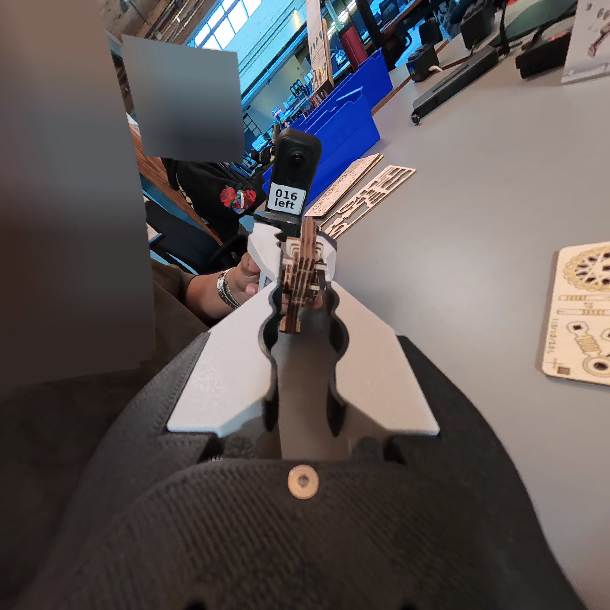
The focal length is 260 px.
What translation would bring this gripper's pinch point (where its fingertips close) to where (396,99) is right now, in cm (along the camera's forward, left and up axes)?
(53.6, -24.8, 53.8)

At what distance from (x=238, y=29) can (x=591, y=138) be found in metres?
7.109

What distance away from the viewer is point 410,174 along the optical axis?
36.8 cm

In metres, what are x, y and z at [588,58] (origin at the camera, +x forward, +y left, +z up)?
(0.246, -0.273, 0.237)

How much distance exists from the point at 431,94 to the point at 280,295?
557 millimetres

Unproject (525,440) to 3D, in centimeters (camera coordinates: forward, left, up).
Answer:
(12.4, -10.7, -6.6)

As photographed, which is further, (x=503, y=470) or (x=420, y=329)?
(x=420, y=329)

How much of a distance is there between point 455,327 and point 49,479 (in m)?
0.278

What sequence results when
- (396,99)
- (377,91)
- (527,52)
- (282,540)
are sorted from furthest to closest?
(377,91), (396,99), (527,52), (282,540)

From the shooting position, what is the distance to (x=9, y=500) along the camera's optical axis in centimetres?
13.8

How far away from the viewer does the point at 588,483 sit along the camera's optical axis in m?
0.104

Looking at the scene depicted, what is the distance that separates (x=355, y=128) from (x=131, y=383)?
0.609 metres

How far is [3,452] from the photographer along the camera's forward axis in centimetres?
14.5

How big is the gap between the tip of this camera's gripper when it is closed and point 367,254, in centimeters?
18.9

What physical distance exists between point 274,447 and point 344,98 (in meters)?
0.753

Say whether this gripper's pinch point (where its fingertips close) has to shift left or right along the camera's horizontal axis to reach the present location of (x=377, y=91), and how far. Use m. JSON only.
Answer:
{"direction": "right", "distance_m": 0.218}

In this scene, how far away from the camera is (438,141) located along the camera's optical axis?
0.381m

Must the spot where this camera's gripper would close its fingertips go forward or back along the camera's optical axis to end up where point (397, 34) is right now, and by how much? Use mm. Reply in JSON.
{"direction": "forward", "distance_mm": 2399}

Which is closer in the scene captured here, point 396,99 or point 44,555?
point 44,555

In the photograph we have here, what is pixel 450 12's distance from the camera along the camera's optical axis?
2210 millimetres

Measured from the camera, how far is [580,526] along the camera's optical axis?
0.099 meters

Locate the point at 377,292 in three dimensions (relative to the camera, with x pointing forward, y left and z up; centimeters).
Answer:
(26.2, -7.5, 1.3)

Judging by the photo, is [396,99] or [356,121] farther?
[396,99]

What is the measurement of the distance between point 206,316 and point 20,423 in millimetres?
262

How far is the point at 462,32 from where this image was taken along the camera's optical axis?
0.531m

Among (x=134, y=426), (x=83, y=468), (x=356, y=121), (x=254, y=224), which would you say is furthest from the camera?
(x=356, y=121)

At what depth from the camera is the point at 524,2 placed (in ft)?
1.652
